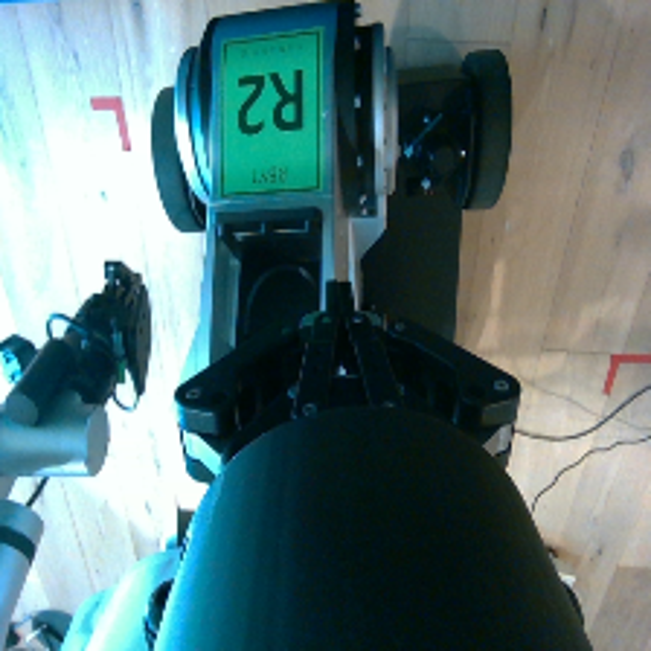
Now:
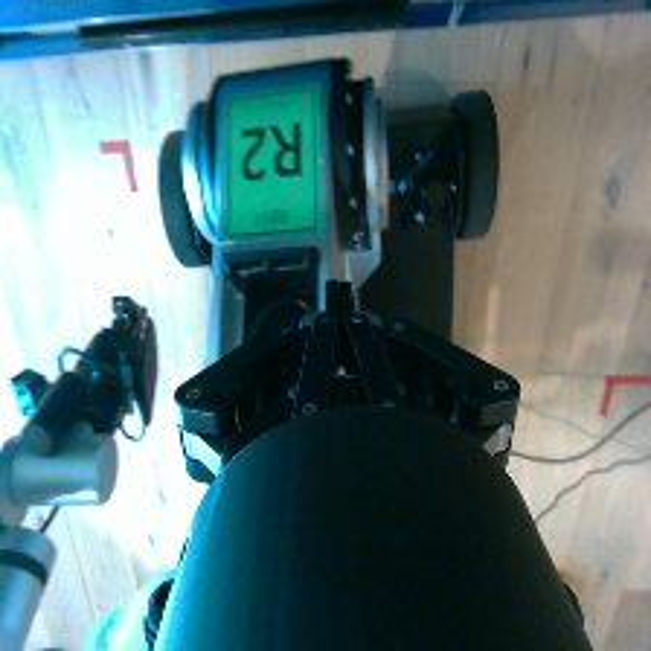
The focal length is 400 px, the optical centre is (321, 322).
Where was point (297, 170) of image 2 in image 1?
[299, 123]
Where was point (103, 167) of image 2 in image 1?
[93, 124]
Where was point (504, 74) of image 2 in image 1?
[518, 33]
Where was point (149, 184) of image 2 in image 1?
[143, 144]
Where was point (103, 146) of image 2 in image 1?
[94, 103]
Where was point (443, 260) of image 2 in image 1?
[449, 230]
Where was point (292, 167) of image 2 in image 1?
[293, 119]
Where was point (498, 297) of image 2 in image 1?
[504, 271]
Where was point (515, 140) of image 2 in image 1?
[528, 106]
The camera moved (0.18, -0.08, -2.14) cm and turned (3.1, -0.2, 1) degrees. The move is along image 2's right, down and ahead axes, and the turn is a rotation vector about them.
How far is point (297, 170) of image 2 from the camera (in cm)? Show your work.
Match in image 1: (299, 123)
Lens distortion: too large to triangulate
Estimated depth ≈ 27.7 cm
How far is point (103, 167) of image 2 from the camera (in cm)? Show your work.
Match in image 1: (93, 124)
Lens distortion: too large to triangulate
Estimated depth ≈ 75.0 cm
